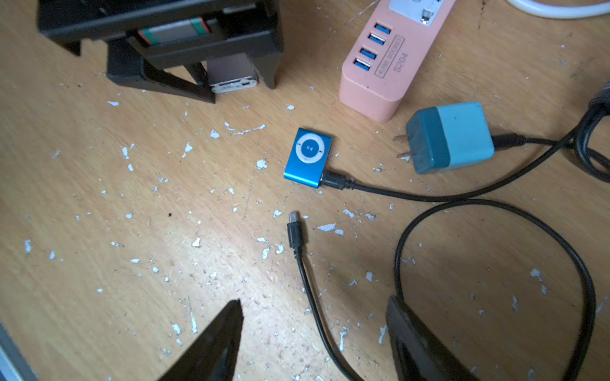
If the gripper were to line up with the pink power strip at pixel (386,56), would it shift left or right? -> Right.
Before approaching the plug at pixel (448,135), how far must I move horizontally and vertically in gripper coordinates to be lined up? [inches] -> Right: 3.7 inches; up: 2.1 inches.
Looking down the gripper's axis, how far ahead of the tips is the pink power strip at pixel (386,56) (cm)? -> 11.5 centimetres.
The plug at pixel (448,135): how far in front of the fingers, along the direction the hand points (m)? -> 0.082 metres.
